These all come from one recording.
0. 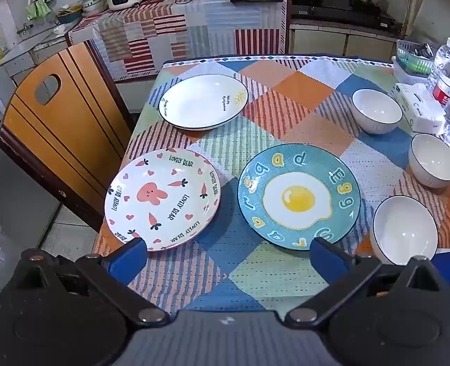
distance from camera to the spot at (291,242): 35.7 cm
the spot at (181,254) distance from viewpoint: 38.2 cm
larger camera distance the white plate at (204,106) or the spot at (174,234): the white plate at (204,106)
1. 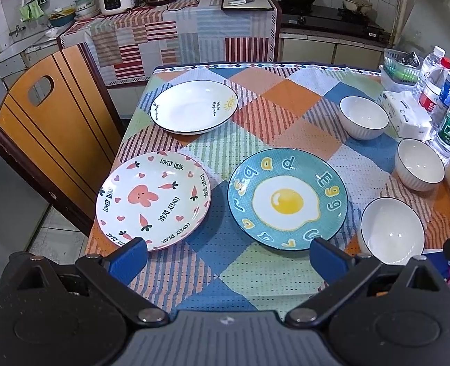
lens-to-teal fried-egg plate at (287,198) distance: 42.6 cm
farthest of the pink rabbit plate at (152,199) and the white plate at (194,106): the white plate
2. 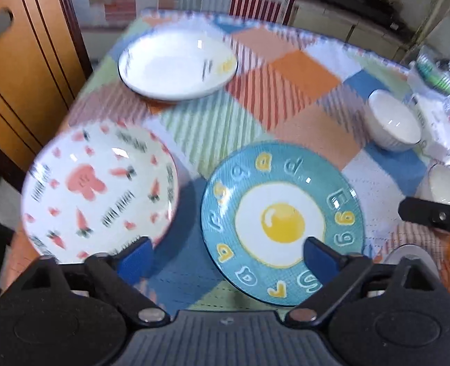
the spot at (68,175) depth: 29.6 cm
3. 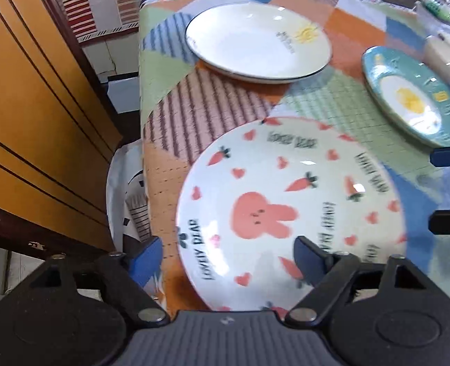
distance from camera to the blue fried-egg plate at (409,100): 30.0 cm
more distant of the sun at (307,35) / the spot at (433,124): the sun at (307,35)
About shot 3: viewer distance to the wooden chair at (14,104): 25.4 cm
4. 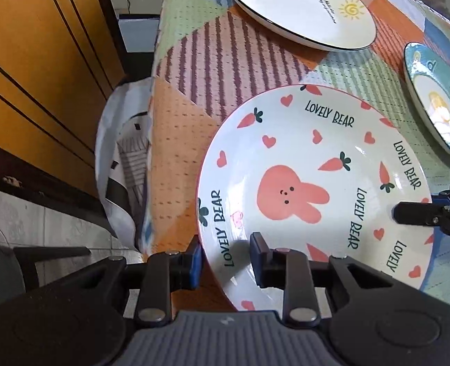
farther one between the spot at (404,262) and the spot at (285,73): the spot at (285,73)
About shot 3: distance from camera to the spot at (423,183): 24.9 cm
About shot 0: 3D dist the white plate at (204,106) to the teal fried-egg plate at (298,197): 31.4 cm
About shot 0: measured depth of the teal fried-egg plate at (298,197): 41.2 cm
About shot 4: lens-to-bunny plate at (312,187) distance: 18.9 cm
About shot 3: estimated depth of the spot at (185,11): 39.4 cm
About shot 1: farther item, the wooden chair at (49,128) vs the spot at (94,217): the spot at (94,217)
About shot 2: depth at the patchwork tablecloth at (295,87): 44.0 cm
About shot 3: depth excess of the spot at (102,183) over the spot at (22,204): 25.3 cm
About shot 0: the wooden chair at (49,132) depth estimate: 50.7 cm
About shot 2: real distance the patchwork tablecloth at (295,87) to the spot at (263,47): 13.5 cm
